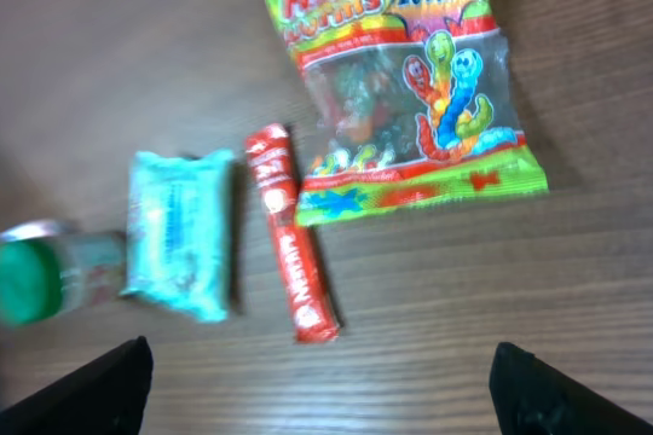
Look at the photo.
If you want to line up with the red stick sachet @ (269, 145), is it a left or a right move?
left

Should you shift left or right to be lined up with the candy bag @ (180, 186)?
left

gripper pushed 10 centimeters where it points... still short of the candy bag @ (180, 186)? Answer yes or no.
yes

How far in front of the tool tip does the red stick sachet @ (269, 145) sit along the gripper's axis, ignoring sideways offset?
7.8 inches

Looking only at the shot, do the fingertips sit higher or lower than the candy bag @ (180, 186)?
lower

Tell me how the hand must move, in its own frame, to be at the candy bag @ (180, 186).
left: 4.0 inches, down: 1.0 inches, forward: 7.5 inches

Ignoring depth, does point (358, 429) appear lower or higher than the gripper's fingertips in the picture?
lower

